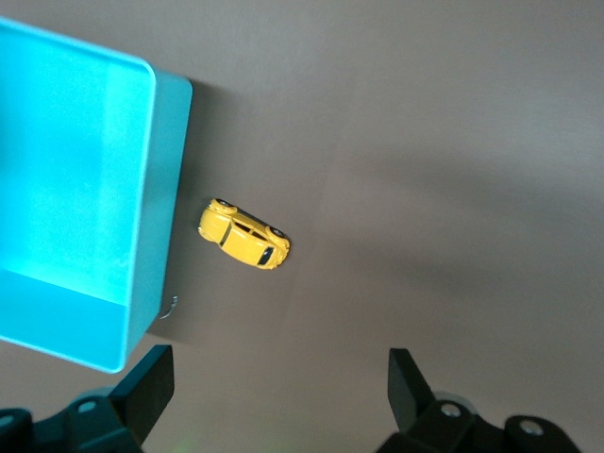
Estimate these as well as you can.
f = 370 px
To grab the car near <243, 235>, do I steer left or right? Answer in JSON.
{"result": "left"}

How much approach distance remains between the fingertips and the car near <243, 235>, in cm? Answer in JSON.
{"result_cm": 23.6}

